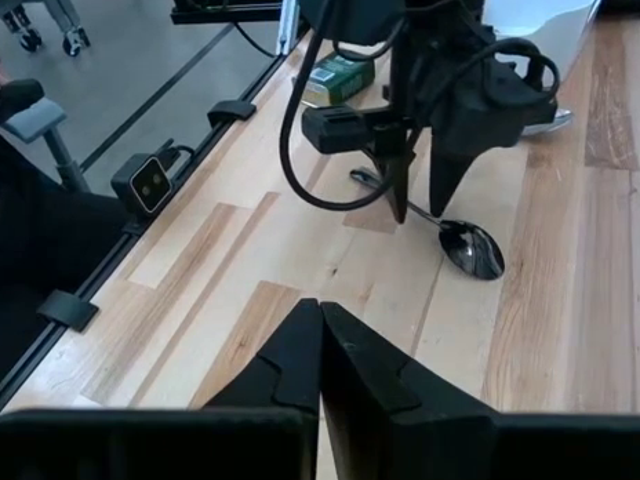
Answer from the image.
In the comparison between the point at (x=264, y=213) and the point at (x=204, y=384), the closer to the camera is the point at (x=204, y=384).
The distance between the lens and the point at (x=273, y=302) is 35.1 centimeters.
From the lens, the point at (x=552, y=235) is about 35.8 centimeters away.
The distance between the lens and the point at (x=549, y=277) is 33.4 centimeters.
The camera is separated from the point at (x=476, y=253) by 34.3 centimeters.
The estimated depth of the point at (x=625, y=196) from the camera is 37.3 centimeters.
distance from the point at (x=204, y=384) to the point at (x=273, y=302) is roughly 8.0 centimeters
